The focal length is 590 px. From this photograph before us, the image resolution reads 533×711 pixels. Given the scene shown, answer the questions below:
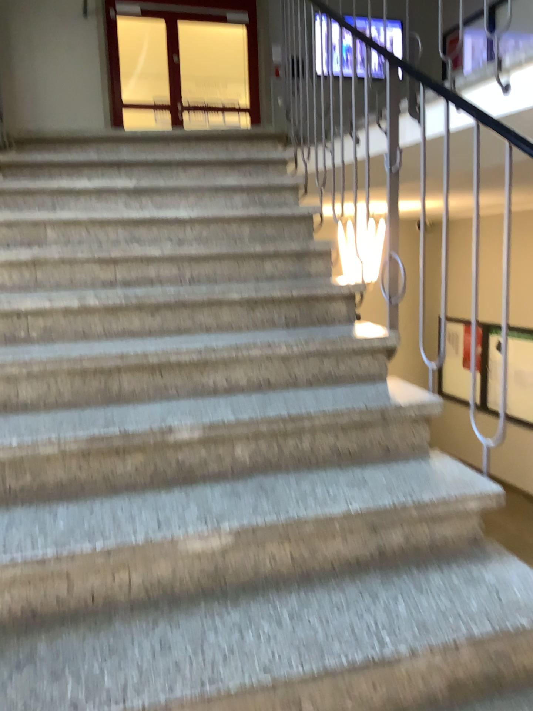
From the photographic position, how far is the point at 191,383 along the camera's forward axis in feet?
6.32

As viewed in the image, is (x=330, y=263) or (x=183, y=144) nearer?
(x=330, y=263)

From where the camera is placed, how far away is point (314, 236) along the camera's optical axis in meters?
2.61

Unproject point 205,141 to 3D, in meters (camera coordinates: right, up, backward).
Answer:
(-0.35, 1.20, -3.47)

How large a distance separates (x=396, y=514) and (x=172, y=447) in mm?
626

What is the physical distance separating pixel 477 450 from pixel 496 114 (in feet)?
4.98

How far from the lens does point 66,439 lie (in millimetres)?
1612

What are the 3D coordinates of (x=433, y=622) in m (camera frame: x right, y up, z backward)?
(0.35, -0.58, -1.25)

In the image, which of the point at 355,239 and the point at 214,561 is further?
the point at 355,239

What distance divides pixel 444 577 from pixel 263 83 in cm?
333

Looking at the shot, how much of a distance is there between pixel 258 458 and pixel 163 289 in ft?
2.64

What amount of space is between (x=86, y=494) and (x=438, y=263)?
1208 mm

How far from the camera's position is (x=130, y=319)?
2189 millimetres

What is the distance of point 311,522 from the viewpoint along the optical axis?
57.4 inches

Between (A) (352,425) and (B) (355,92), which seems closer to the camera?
(A) (352,425)

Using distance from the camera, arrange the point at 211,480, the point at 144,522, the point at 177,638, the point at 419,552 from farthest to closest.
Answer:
the point at 211,480, the point at 419,552, the point at 144,522, the point at 177,638

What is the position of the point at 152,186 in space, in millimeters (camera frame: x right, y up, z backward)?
(-571, 818, -3012)

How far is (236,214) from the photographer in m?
2.81

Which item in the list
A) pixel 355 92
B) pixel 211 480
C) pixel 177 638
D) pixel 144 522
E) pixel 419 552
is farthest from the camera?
pixel 355 92

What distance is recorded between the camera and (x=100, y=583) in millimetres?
1356

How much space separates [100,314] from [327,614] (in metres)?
1.35

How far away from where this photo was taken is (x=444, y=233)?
5.83 feet

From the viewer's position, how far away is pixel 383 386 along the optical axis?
194 centimetres
